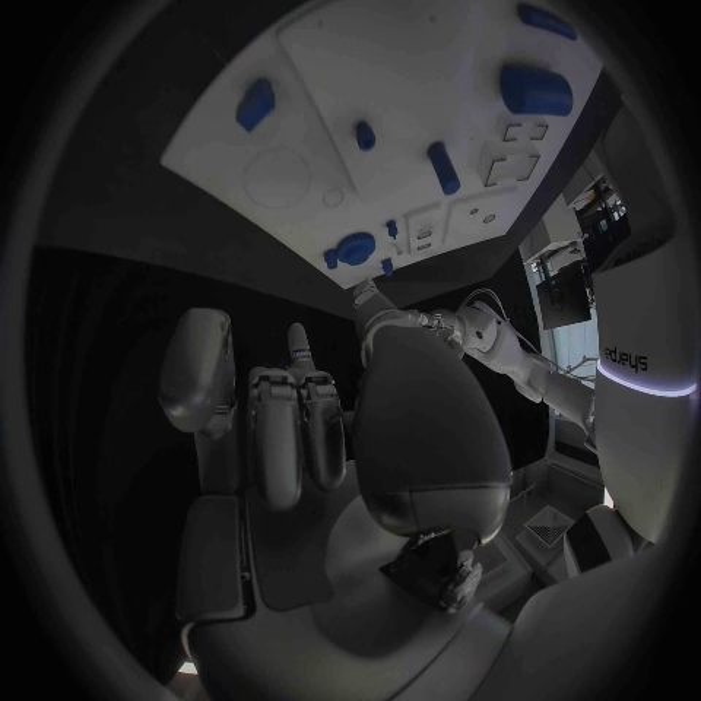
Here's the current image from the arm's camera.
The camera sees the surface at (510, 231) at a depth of 31 centimetres.
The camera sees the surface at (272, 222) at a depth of 20 centimetres.
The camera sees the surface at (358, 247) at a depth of 27 centimetres.
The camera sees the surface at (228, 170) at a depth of 12 centimetres.
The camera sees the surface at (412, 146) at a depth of 13 centimetres.
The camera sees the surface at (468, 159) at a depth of 15 centimetres.
